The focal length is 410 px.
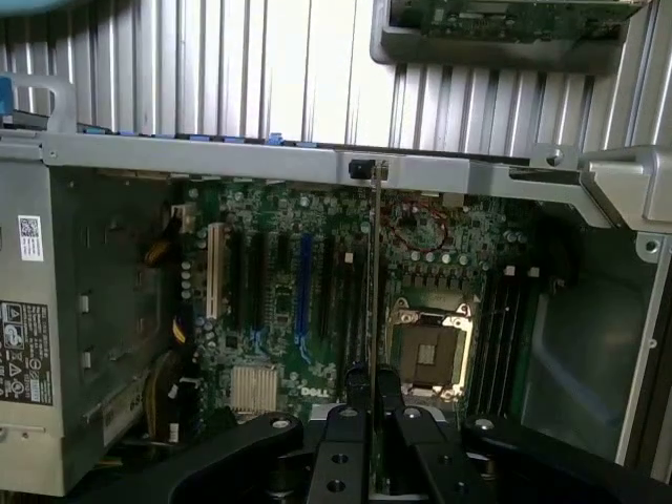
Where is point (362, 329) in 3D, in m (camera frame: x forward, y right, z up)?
(0.378, 0.025, -0.066)

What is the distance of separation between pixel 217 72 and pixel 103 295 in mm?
214

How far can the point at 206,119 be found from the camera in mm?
372

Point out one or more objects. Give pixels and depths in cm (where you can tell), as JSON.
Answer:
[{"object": "motherboard", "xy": [274, 306], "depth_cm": 38.3}, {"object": "socket", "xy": [431, 352], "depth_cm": 37.7}, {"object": "ram", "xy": [376, 264]}]

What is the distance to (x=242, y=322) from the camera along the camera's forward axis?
0.385 m

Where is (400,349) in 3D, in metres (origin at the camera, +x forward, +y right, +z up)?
(0.379, 0.060, -0.085)

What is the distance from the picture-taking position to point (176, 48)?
0.364 m

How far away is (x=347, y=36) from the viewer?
0.354 meters

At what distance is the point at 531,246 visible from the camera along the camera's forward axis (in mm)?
356

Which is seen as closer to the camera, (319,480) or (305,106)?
(319,480)

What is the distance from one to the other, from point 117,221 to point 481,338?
0.313m

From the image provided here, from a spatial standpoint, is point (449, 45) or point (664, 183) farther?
point (449, 45)

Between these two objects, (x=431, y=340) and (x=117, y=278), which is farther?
(x=431, y=340)

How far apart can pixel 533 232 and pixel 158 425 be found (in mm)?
349

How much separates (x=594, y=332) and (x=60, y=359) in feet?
1.116

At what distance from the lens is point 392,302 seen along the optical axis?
37.2 centimetres

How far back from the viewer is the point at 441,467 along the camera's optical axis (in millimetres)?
81

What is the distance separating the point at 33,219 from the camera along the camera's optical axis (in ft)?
0.749
